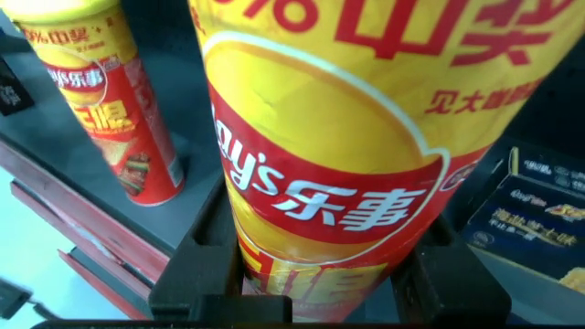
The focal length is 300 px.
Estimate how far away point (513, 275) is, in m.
0.293
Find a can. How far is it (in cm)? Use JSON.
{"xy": [76, 31], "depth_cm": 20.1}
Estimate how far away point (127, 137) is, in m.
0.267
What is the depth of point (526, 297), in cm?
27.9
